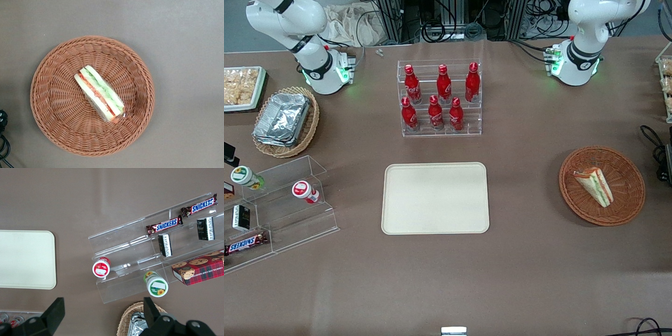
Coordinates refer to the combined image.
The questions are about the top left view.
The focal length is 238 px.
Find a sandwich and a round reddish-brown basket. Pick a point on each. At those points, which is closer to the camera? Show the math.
Sandwich: pixel (99, 95), depth ≈ 51.0 cm
Round reddish-brown basket: pixel (55, 98), depth ≈ 60.7 cm
Comparison: 51.0 < 60.7
Closer to the camera: sandwich
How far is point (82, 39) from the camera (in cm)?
52.6
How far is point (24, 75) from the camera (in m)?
0.608
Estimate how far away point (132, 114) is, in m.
0.598
